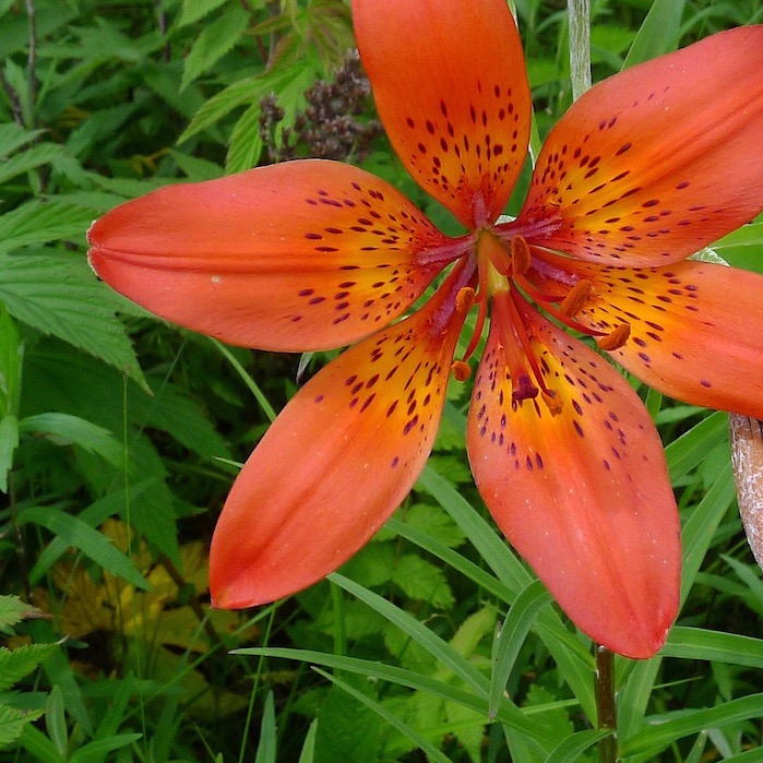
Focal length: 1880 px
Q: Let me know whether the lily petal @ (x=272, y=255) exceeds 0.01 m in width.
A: Yes
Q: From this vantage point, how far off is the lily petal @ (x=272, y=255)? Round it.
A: Approx. 25 cm
